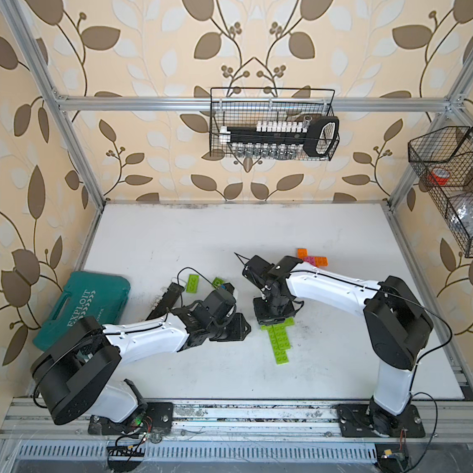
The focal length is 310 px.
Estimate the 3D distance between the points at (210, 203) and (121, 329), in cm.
77.5
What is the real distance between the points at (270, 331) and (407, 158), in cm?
64.7
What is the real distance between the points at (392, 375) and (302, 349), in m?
0.329
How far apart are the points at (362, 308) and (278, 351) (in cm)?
41.5
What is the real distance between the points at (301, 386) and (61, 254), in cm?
84.0
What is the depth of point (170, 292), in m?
0.971
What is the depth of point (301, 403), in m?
0.784
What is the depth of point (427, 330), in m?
0.511
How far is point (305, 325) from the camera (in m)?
0.909
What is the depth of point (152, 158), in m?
1.108
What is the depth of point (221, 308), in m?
0.687
